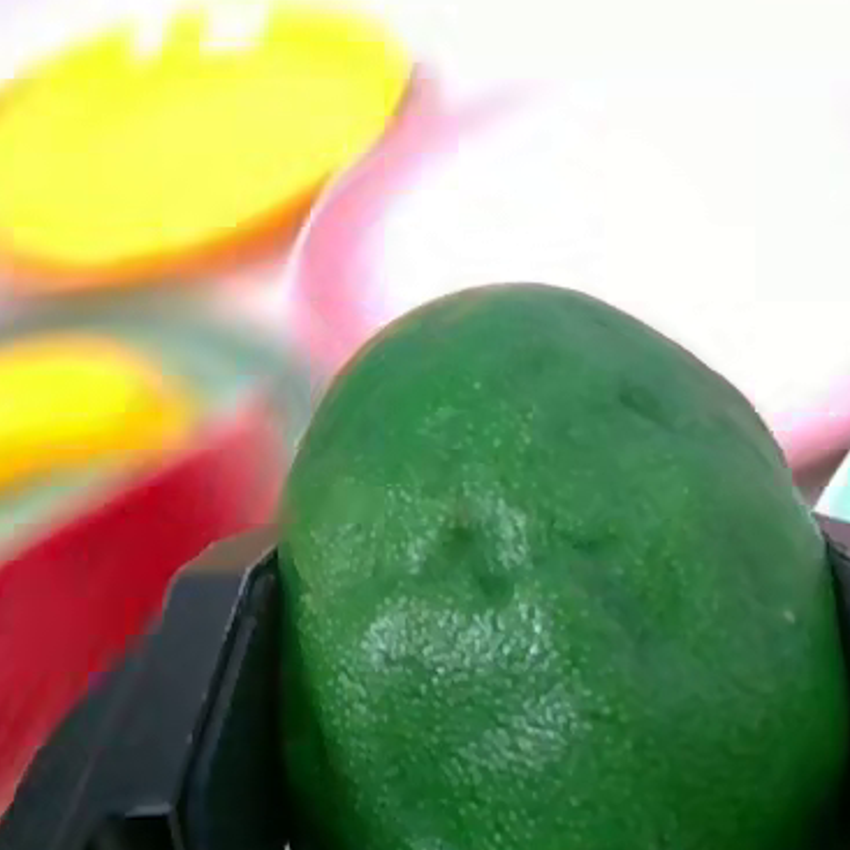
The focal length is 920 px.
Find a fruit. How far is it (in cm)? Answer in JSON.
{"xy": [568, 700], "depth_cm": 6.5}
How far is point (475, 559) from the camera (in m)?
0.07
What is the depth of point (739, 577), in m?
0.07
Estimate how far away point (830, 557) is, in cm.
8.1
